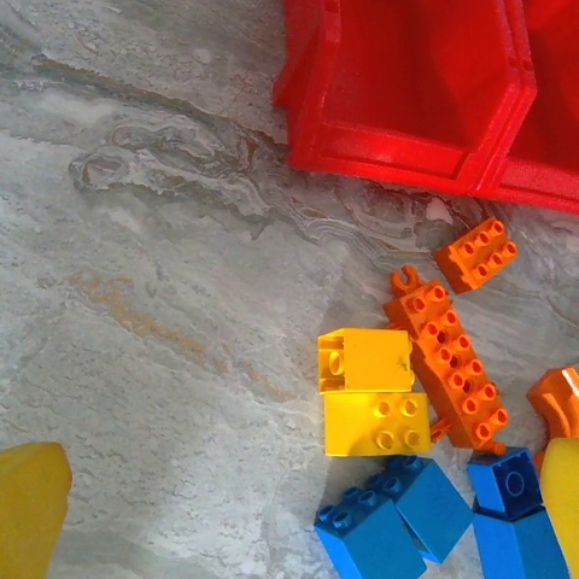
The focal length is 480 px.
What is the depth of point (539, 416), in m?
0.313
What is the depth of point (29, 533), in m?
0.082
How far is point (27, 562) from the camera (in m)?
0.081
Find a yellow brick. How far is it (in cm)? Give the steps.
Position in the image: (358, 361)
Edge pixels: (318, 360), (409, 359)
Size in the image = sqrt((409 - 318)^2 + (360 - 359)^2) = 91 px
Real size ≈ 4.9 cm
Distance = focal length * real size / size in the image = 480 * 4.9 / 91 = 25.8 cm
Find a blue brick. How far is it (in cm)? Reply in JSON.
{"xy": [428, 501], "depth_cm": 23.2}
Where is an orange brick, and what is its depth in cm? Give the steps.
Position in the image: (468, 262)
Edge pixels: (464, 234), (491, 277)
Size in the image = sqrt((491 - 464)^2 + (277 - 234)^2) = 51 px
Real size ≈ 3.2 cm
Distance = focal length * real size / size in the image = 480 * 3.2 / 51 = 30.1 cm
